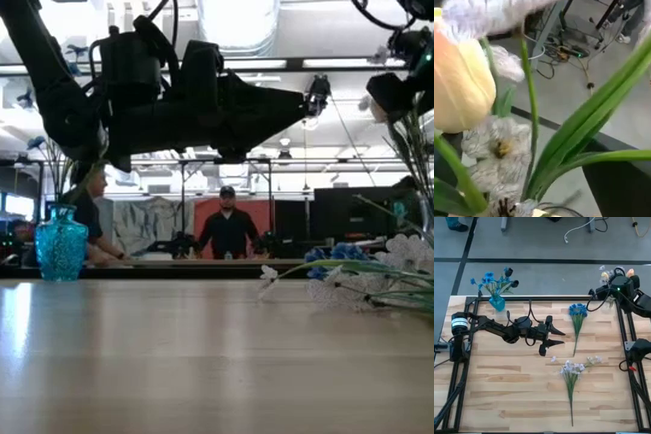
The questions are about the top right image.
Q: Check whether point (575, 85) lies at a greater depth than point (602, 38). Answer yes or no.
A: No.
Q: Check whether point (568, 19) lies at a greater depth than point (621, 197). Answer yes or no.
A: Yes.
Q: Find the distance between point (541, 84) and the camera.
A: Seen from the camera, point (541, 84) lies at a depth of 2.04 meters.
